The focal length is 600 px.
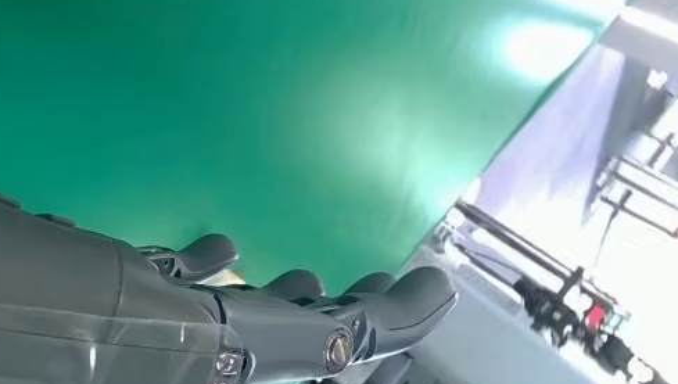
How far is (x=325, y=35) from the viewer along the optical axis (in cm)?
36.4

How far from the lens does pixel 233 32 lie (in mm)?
310

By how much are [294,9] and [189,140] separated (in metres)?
0.096

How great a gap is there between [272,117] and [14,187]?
155 millimetres

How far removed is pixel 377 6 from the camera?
39.0 centimetres

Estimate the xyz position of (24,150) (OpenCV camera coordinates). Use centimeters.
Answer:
(-13.8, -1.8, 25.5)

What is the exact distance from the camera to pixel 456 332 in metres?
1.089

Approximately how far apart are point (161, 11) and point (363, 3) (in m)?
0.151

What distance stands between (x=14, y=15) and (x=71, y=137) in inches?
2.53

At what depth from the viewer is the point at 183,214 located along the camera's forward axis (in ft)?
1.154

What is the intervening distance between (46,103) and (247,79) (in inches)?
4.50

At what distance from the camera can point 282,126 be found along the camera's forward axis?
14.88 inches

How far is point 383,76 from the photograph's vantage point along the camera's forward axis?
43.7cm

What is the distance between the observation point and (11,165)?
255mm

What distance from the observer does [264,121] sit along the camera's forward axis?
0.364m

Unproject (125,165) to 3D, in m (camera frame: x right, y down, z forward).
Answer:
(-0.109, -0.014, 0.301)

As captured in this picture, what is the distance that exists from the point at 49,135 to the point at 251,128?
0.125 m

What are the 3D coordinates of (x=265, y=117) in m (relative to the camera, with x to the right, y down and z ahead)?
(-0.045, -0.046, 0.362)
